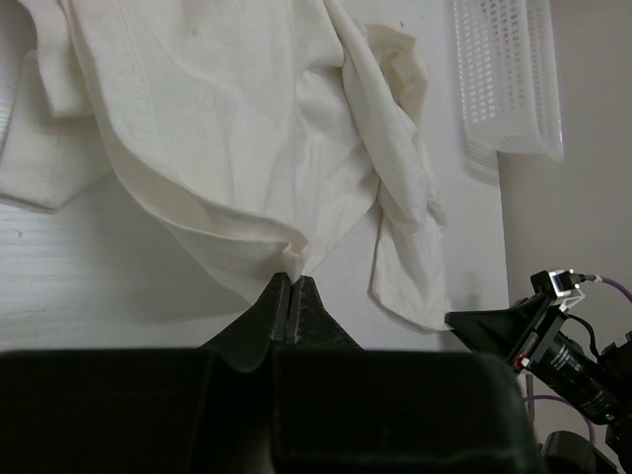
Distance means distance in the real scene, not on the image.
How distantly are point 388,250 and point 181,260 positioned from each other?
227 millimetres

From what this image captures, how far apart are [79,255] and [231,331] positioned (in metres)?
0.12

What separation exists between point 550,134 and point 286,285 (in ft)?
2.31

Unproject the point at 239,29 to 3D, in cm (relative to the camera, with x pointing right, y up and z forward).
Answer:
(-3.8, 11.6, 21.2)

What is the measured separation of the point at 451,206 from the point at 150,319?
1.474ft

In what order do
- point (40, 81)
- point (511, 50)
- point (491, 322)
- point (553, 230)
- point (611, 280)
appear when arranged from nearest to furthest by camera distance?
point (40, 81)
point (491, 322)
point (511, 50)
point (611, 280)
point (553, 230)

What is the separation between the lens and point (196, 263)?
22.3 cm

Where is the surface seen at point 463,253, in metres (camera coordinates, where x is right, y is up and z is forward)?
(0.224, -0.018, 0.559)

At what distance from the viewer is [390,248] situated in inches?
15.34

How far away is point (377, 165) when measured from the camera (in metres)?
0.34

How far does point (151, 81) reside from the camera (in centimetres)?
17.0

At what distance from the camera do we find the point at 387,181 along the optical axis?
34.8cm

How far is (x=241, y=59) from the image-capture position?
21.5 cm

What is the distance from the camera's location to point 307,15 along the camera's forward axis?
26.6cm

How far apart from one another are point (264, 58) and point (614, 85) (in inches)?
28.49

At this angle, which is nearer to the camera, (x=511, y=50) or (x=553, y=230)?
(x=511, y=50)

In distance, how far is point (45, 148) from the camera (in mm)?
168

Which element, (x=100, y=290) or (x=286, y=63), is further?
(x=286, y=63)

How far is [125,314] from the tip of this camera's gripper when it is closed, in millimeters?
96

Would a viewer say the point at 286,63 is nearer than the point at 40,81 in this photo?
No

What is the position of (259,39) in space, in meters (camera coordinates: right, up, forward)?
(-0.028, 0.116, 0.222)

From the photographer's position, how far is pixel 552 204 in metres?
0.71

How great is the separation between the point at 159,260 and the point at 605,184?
29.80 inches

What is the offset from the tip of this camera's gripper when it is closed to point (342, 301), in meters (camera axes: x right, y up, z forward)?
(0.033, -0.034, 0.175)

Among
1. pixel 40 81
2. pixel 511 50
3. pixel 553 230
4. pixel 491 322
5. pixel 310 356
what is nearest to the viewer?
pixel 310 356

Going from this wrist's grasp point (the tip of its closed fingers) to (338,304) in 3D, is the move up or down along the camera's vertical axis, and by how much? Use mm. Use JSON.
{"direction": "down", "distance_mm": 36}

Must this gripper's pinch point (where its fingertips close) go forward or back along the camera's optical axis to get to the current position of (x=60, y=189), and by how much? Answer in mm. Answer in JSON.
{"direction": "forward", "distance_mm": 22}
